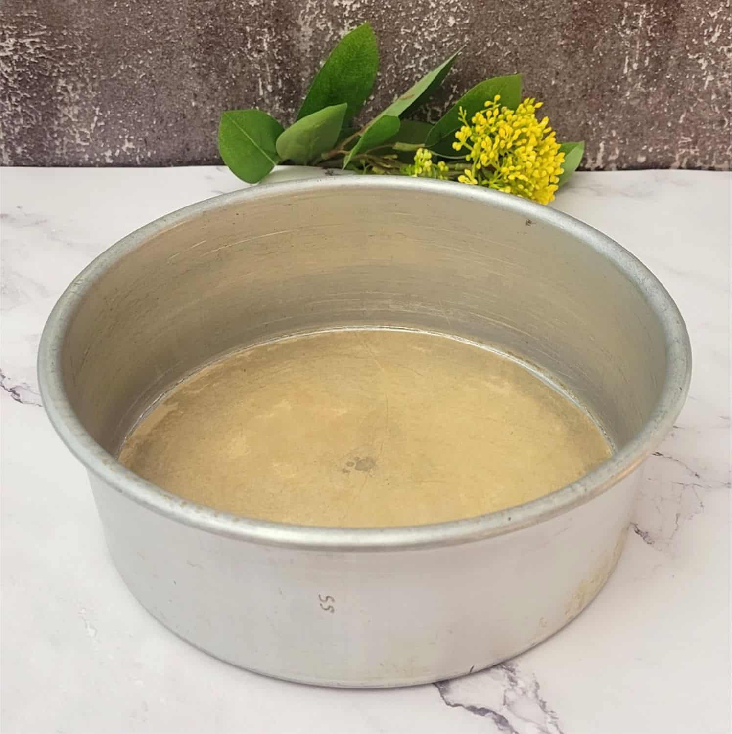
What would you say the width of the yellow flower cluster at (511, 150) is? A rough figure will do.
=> 0.05 m
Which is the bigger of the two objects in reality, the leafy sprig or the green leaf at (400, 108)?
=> the leafy sprig
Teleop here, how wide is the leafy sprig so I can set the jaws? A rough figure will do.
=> 0.07 m
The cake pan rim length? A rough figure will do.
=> 0.23 m
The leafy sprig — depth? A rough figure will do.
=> 0.70 m
